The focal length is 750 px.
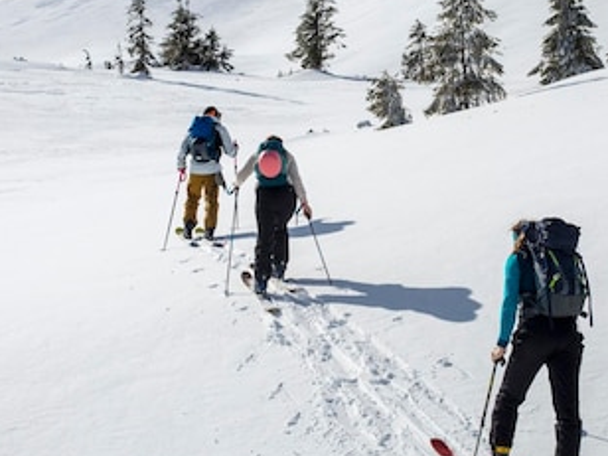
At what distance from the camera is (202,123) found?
41.0ft

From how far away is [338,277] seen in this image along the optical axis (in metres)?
10.3

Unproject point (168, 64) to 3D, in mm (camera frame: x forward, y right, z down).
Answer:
(65280, -11686, -14258)

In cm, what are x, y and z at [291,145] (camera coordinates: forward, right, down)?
(2686, -45, -300)

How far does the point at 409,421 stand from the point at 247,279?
12.9ft

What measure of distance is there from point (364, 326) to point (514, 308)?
11.0ft

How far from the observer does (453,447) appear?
6152mm

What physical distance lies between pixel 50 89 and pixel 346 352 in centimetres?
3657

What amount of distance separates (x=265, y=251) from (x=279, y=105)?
32489 mm

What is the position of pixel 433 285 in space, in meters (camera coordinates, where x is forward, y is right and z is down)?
(9.41, 1.65, 0.73)

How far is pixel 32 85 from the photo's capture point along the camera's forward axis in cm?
4138

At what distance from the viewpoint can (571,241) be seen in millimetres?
5361

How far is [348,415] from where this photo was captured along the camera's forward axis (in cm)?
671

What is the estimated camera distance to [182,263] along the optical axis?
1128 centimetres

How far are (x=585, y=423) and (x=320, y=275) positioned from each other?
4884 mm

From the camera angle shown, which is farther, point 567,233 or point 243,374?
point 243,374

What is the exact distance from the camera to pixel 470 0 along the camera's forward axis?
32.1 meters

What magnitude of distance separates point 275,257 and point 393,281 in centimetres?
160

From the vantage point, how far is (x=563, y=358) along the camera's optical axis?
5.46m
